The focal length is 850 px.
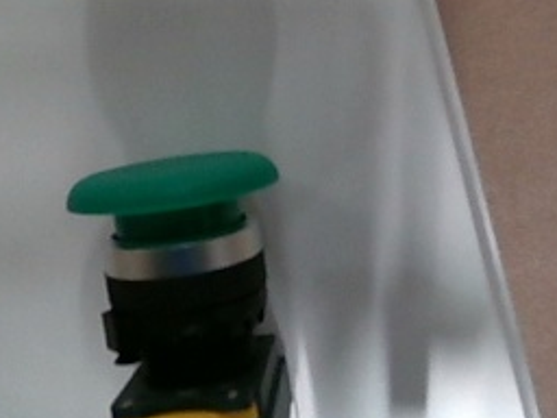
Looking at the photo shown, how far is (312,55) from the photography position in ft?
0.549

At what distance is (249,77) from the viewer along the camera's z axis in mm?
169

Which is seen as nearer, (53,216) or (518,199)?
(53,216)

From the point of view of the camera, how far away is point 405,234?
0.562 feet

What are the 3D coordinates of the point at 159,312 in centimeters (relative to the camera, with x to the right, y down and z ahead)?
(-2.1, 1.8, 14.9)

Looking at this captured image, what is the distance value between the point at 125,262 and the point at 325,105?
5.1cm

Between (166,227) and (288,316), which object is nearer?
(166,227)

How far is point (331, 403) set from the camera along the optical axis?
18.0cm

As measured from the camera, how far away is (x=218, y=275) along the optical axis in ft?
0.491

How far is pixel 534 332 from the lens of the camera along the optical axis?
248 millimetres

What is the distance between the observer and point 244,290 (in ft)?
0.501

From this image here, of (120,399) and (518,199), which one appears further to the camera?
(518,199)

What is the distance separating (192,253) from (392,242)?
0.147ft

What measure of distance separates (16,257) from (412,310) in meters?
0.085

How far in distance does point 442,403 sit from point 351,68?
7.1 cm

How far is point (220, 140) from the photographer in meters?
0.172

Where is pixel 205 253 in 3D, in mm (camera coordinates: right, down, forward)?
(-13, 8, 149)

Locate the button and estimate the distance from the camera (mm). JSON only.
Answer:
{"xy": [190, 371], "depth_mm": 152}
